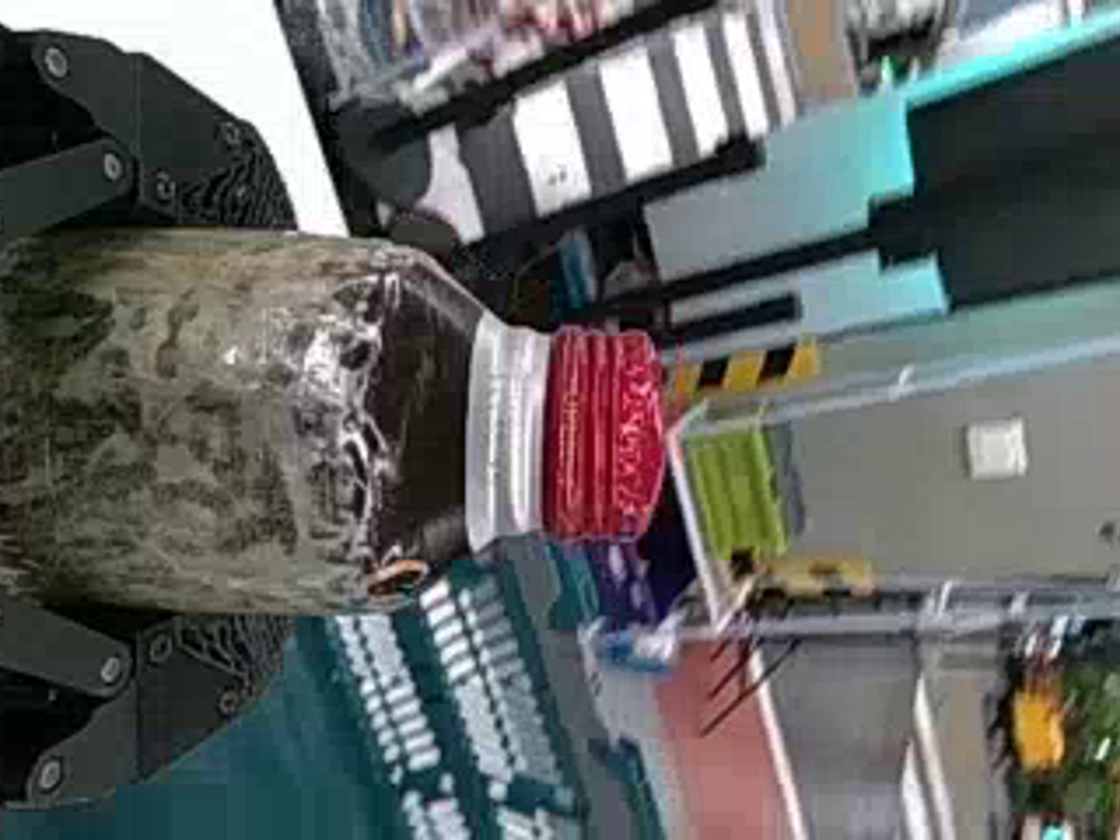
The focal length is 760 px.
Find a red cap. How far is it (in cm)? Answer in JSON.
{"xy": [607, 428], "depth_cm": 14.1}
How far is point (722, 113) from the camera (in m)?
4.351
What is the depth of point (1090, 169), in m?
1.008
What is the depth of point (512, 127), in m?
2.465
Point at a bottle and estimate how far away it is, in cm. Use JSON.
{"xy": [260, 428], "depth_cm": 11.9}
